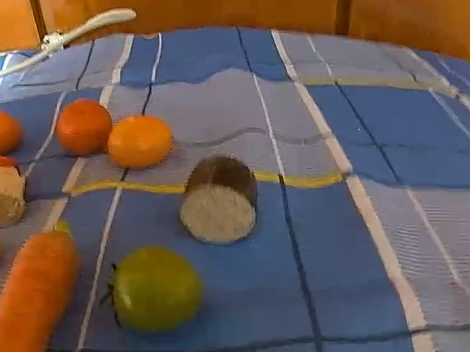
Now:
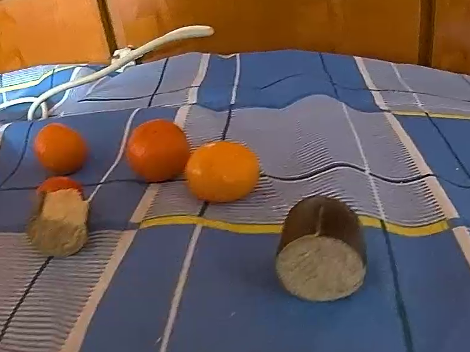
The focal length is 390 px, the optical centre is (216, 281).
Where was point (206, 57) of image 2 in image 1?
[130, 38]
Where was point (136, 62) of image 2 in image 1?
[64, 47]
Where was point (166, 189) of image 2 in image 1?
[92, 160]
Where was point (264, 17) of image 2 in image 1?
out of view
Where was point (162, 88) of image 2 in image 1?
[88, 70]
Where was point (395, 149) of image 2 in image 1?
[300, 114]
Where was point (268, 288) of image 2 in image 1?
[178, 236]
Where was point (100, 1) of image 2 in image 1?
out of view
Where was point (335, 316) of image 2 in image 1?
[235, 254]
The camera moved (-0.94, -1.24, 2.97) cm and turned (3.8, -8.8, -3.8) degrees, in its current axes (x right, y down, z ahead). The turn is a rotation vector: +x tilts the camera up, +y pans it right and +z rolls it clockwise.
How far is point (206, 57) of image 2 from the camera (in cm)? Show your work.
In image 1: (130, 38)
Lens distortion: too large to triangulate
Depth by eye ≈ 38.5 cm
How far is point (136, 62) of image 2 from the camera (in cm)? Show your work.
In image 1: (64, 47)
Lens distortion: too large to triangulate
Depth by eye ≈ 42.0 cm
